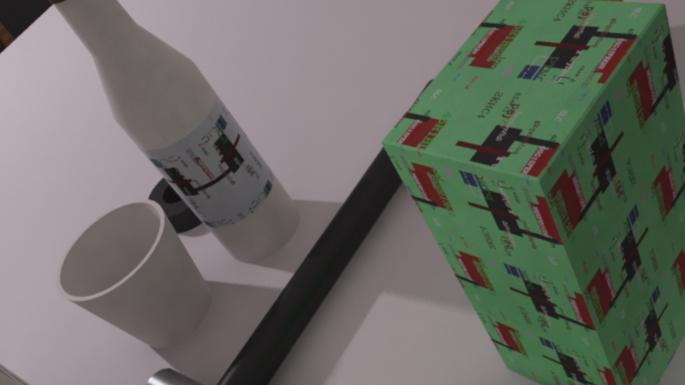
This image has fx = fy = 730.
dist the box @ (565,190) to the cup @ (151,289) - 30 cm
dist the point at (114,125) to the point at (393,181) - 39 cm
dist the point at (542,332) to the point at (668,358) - 7 cm
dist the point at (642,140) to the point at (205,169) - 28 cm
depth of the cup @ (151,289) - 46 cm
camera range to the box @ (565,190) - 24 cm
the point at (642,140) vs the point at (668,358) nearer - the point at (642,140)
